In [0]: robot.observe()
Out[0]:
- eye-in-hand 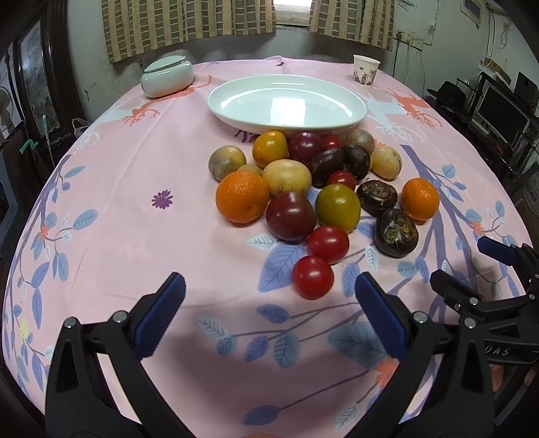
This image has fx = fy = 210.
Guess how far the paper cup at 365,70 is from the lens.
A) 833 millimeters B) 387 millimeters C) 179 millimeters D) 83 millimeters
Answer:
B)
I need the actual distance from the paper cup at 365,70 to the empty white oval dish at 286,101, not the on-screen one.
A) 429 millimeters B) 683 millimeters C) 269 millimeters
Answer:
C)
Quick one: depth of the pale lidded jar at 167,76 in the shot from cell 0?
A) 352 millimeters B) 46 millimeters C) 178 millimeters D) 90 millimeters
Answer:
A)
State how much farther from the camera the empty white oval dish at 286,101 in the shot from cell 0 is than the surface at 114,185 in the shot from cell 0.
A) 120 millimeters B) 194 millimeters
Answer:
A)
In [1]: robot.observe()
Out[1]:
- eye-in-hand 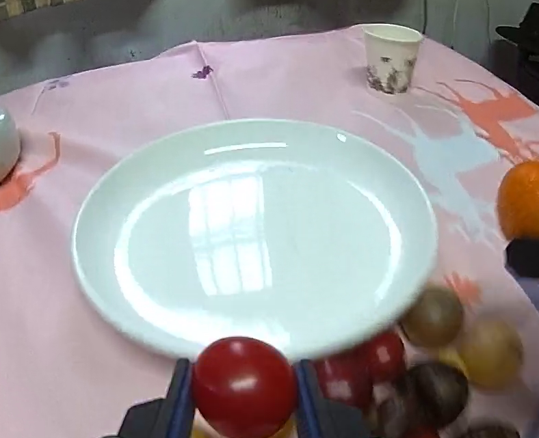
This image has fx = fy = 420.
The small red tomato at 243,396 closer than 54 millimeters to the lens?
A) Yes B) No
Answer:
B)
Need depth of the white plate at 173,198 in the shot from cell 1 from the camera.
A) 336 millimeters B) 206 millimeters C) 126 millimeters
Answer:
A)
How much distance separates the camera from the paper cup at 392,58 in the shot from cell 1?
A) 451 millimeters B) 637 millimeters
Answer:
A)
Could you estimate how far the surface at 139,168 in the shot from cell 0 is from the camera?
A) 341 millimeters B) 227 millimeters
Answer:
B)
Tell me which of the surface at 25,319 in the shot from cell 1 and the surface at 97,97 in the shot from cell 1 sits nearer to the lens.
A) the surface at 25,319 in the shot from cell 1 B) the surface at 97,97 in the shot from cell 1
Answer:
A)
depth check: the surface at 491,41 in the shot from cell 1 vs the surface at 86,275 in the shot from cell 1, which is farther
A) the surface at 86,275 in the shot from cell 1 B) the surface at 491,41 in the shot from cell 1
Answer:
B)
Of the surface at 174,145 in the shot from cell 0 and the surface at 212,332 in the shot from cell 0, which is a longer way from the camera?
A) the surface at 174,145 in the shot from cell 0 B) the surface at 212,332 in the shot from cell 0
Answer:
A)
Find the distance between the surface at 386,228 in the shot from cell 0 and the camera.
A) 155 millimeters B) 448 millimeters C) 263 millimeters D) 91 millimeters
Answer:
A)
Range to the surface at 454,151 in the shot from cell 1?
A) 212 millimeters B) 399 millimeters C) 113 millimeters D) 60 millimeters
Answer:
B)
